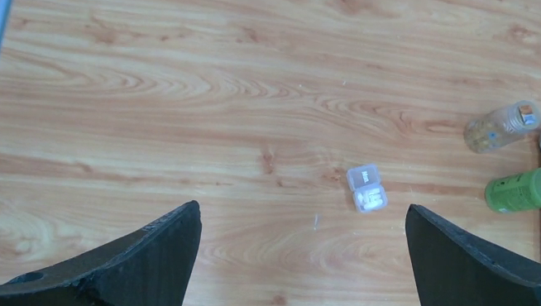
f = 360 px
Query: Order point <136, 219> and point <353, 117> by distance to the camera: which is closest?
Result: point <136, 219>
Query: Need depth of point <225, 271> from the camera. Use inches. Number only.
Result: 16.5
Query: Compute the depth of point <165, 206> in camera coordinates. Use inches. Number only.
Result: 17.0
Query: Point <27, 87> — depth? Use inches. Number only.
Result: 17.6
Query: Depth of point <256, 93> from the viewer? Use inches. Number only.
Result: 19.0
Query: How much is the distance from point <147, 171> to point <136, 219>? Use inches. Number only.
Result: 2.3
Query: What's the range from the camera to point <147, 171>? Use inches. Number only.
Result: 17.3
